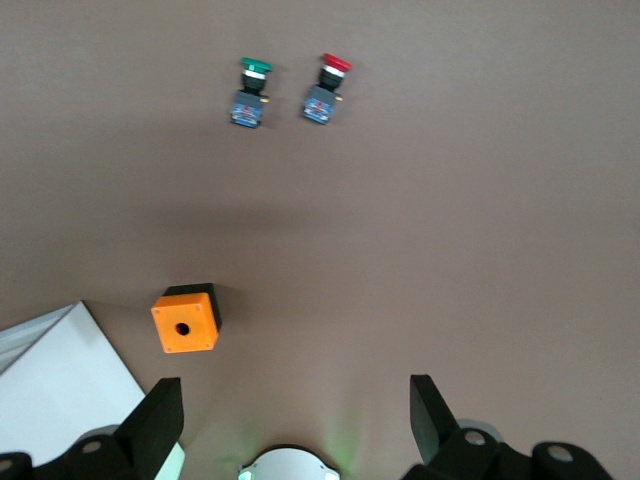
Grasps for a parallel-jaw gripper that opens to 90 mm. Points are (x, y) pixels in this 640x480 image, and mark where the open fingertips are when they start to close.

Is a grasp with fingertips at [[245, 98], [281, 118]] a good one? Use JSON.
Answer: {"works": false, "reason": "finger_hits_object"}

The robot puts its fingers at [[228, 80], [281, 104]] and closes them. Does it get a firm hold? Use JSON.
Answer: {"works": true}

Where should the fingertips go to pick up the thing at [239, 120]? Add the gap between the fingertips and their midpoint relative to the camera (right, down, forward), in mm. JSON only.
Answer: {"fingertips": [[230, 87], [276, 100]], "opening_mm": 59, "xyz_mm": [-87, -187, 488]}

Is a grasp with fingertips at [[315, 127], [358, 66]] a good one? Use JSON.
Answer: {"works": true}

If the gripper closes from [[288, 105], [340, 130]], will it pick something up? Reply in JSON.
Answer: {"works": true}

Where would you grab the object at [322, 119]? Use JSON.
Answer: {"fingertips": [[306, 80], [347, 100]]}

